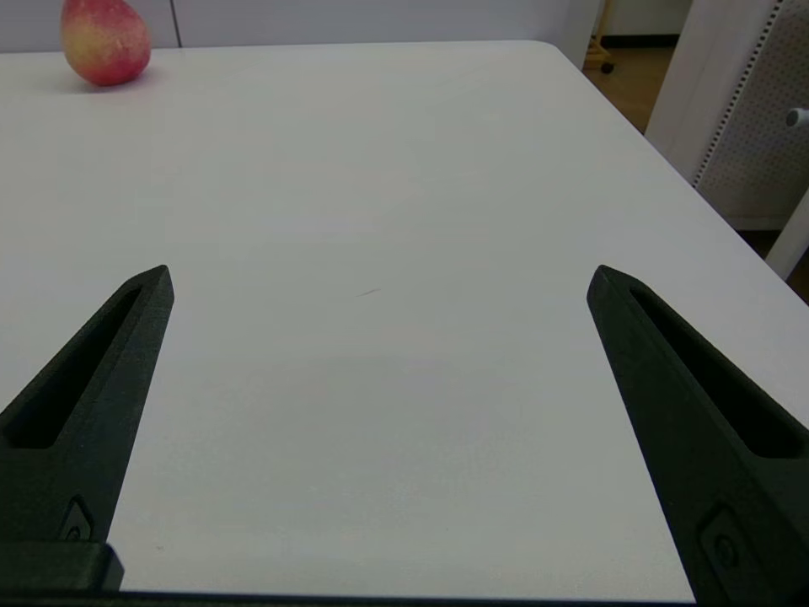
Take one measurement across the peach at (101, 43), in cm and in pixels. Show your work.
Actual size ≈ 7.9 cm
Opposite edges: (61, 43), (150, 43)
Apparent size = 150 − 61 = 89 px
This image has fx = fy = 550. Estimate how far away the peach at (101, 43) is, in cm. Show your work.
Depth = focal length × actual size / apparent size = 550 × 7.9 / 89 = 48.8 cm
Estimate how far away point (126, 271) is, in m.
0.33
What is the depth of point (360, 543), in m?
0.21
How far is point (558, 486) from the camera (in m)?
0.22
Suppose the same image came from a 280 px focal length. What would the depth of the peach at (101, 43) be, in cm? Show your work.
Depth = focal length × actual size / apparent size = 280 × 7.9 / 89 = 24.9 cm
